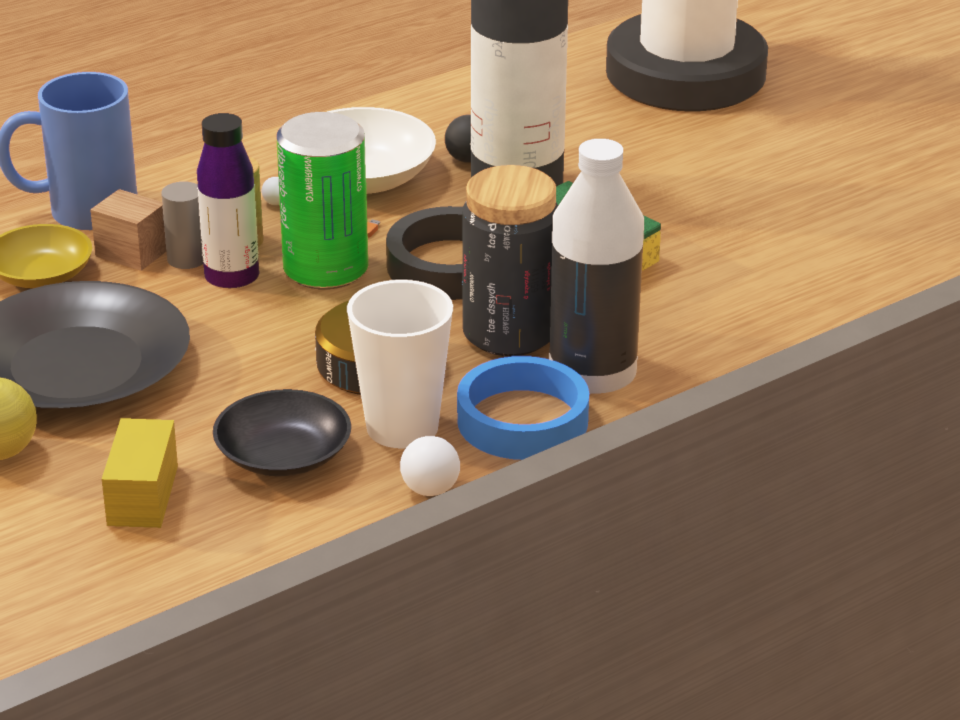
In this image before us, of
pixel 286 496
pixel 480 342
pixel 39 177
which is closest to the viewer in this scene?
pixel 286 496

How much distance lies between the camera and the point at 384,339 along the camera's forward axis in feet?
4.947

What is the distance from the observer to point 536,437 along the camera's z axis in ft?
5.081

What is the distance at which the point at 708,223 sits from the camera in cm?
182.5

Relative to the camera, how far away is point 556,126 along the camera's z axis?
71.33 inches

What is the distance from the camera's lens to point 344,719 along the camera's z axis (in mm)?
1188

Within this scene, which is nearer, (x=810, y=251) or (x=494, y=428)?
(x=494, y=428)

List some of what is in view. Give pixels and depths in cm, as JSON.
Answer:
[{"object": "mug", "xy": [78, 144], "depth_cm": 176.9}, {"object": "bottle", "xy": [227, 204], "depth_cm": 170.0}]

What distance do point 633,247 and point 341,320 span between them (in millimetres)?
222

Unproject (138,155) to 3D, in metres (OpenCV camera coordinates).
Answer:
(-0.576, -0.345, 3.840)

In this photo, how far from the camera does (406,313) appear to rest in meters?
1.572

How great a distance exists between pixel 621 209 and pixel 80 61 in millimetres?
2740

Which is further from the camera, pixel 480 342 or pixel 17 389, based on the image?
pixel 480 342

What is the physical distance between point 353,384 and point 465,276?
0.115 metres

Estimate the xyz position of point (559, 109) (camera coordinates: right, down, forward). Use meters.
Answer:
(0.063, -0.199, 1.807)

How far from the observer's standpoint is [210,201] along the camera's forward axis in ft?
5.581

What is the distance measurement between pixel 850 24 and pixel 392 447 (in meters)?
0.789

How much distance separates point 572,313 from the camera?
159.3cm
